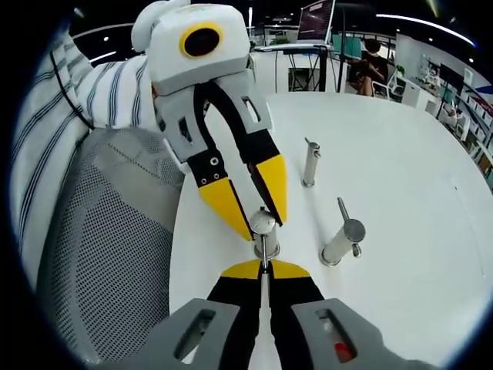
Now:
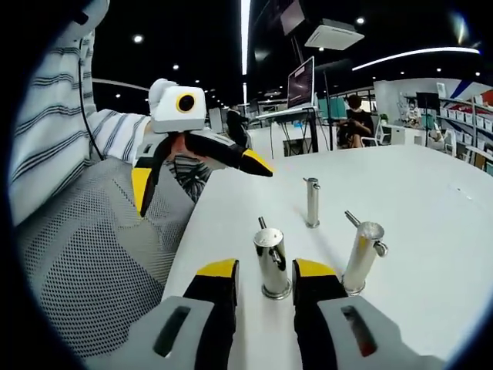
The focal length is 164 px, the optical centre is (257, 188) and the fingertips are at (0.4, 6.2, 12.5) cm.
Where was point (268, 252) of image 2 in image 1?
[260, 237]
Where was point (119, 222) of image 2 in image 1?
[119, 181]
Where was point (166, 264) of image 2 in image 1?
[165, 200]
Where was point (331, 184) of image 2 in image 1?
[333, 137]
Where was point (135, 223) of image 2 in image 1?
[135, 176]
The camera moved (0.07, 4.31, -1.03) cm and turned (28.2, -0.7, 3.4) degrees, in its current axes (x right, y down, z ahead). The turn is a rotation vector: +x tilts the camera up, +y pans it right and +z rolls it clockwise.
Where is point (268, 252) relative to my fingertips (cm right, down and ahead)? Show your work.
Match in image 1: (260, 237)
Lens distortion: small
Without the rotation = (260, 237) rotated by (-28.2, 0.7, -3.4) degrees = (270, 351)
Parallax in y = 351 - 252 = 99 px
Pixels from centre = 351 - 188 = 163 px
Depth = (focal length * move down - pixels from centre * move ahead) / parallax = (164 * 4.31 - 163 * (-1.03)) / 99 = (706.84 - (-167.89)) / 99 = 874.73 / 99 = 8.8 cm
Right of the camera: about 0.7 cm
Down from the camera: about 3.6 cm
Offset = (right, down, depth) - fingertips = (0.7, 3.6, 8.8) - (0.4, 6.2, 12.5) = (0.3, -2.6, -3.7) cm
Would the fingertips close on that exact spot? no
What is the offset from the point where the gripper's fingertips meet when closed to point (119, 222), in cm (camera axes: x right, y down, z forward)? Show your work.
Match in image 1: (119, 181)
Lens distortion: too large to triangulate
Depth by eye: about 16.3 cm
Right of the camera: about -19.1 cm
Down from the camera: about 4.7 cm
Offset = (right, down, depth) - fingertips = (-19.1, 4.7, 16.3) - (0.4, 6.2, 12.5) = (-19.5, -1.5, 3.8) cm
Would the fingertips close on that exact spot? no
